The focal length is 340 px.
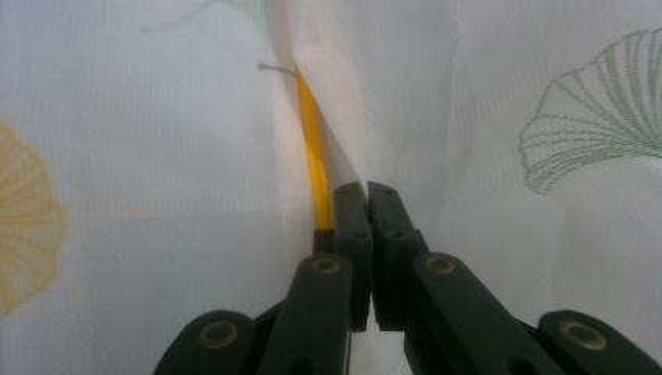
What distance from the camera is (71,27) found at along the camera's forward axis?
0.399 ft

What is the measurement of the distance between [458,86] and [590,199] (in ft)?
0.267

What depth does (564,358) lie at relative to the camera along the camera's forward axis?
0.054 m

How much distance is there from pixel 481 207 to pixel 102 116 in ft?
0.507

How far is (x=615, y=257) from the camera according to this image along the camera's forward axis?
0.155 m

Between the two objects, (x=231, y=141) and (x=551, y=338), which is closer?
(x=551, y=338)

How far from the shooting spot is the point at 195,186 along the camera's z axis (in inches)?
4.64

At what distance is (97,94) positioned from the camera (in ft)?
0.400

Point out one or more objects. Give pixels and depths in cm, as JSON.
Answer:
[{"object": "orange zipper", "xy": [313, 153], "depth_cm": 12.7}]

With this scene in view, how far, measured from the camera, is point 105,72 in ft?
0.403

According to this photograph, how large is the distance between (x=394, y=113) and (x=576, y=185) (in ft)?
0.310

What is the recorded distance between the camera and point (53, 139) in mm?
118

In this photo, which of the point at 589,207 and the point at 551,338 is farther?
the point at 589,207

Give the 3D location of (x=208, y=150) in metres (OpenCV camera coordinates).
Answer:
(-0.040, -0.012, 0.112)

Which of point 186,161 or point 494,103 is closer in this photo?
point 186,161

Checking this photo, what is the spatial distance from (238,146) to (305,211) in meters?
0.033

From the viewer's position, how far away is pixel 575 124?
157 mm

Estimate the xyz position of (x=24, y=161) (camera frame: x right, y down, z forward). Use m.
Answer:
(-0.105, -0.009, 0.116)
